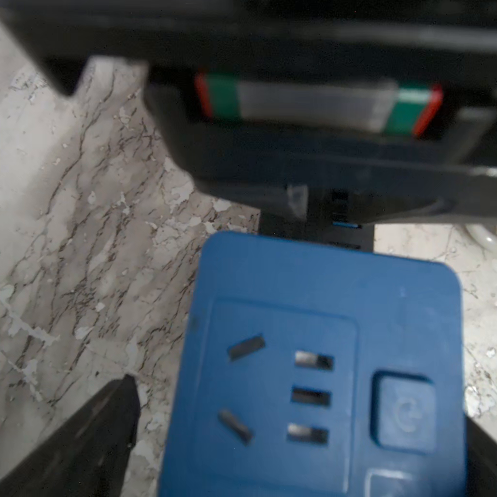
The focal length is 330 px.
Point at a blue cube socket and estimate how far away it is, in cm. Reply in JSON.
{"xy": [319, 399], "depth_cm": 6.5}
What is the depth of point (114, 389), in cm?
8.8
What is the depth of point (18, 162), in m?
0.190
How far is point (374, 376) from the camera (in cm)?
6.5
